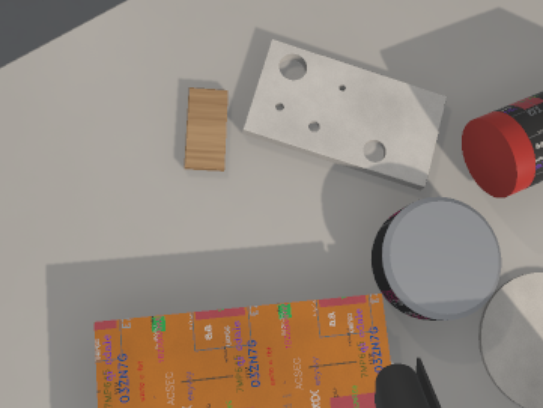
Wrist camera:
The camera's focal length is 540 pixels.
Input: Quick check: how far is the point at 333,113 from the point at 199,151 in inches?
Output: Approx. 4.0 inches.
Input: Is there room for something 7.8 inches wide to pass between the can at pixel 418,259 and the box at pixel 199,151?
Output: No.
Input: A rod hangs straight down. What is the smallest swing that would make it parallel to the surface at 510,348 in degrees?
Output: Approx. 90 deg.
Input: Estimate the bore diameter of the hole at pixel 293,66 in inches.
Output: Approx. 0.8 inches.
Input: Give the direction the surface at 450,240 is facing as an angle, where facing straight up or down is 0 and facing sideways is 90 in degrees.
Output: Approx. 0 deg.
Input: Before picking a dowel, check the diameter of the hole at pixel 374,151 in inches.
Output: Approx. 0.7 inches.
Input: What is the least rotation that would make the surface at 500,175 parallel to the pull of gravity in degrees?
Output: Approx. 0 deg.
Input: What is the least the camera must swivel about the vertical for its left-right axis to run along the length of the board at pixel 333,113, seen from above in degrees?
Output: Approx. 16 deg.
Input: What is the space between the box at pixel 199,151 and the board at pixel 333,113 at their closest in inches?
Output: Approx. 0.5 inches.
